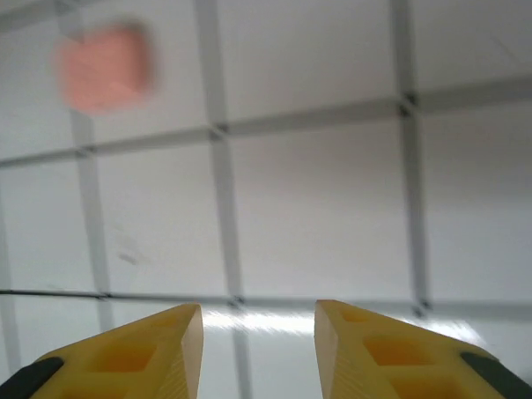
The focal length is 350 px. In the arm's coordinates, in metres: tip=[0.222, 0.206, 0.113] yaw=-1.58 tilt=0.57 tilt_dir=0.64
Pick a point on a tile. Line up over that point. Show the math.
Tile: at (319, 195)
Where the gripper would land: (323, 253)
Error right in the picture ≈ -0.001 m
Error up in the picture ≈ 0.030 m
Picture right, in the arm's axes = (cos(yaw), sin(yaw)) = (cos(-1.58), sin(-1.58)) = (-0.009, -1.000)
Picture up, in the arm's axes = (-sin(yaw), cos(yaw)) = (1.000, -0.009)
Move = error right × picture right + error up × picture up = -0.001 × (-0.009, -1.000) + 0.030 × (1.000, -0.009) = (0.030, 0.001) m
Target = tip + move = (0.222, 0.206) + (0.030, 0.001) = (0.252, 0.207) m
Length of the move = √(0.030² + 0.001²) = 0.030 m
Lined up already (within 0.02 m)? 0.030 ≥ 0.02, so no
